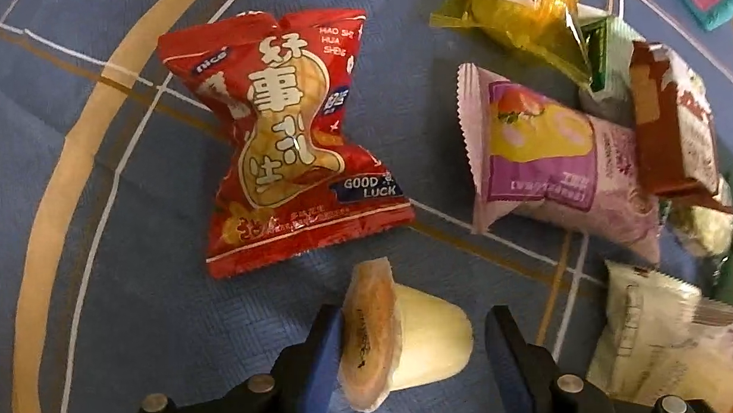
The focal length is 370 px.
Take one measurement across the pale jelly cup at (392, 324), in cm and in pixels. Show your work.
Actual span ≈ 4.3 cm
Edges: (365, 261), (419, 385)
Apparent span = √((419 - 365)² + (385 - 261)²) = 135 px
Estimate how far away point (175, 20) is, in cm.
13.2
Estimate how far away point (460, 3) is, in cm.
13.6
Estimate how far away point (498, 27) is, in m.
0.137
